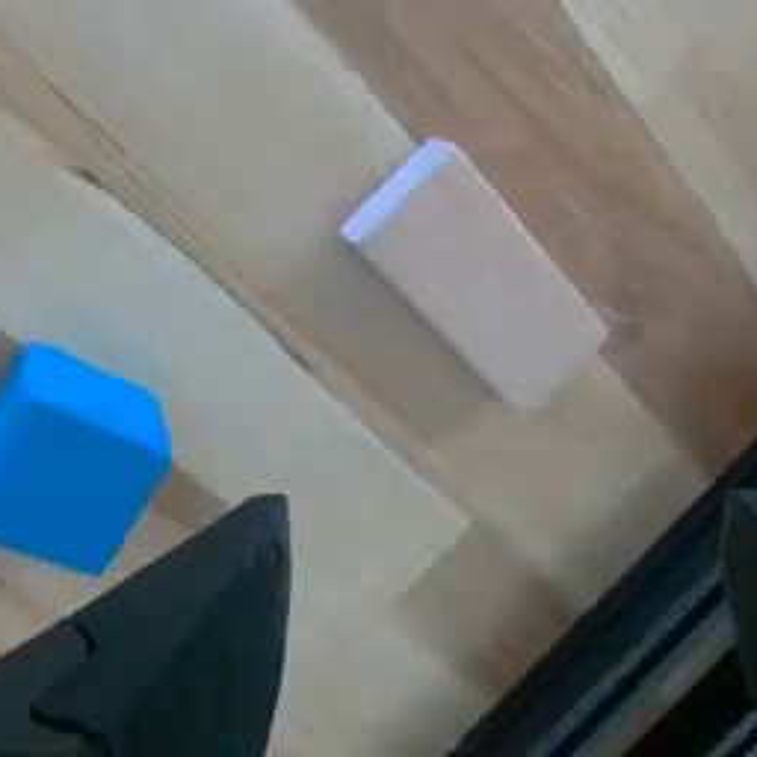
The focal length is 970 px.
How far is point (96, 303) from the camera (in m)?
0.199
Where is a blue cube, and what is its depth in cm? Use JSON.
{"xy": [69, 450], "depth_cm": 17.8}
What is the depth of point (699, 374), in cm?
26.1
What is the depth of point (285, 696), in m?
0.252
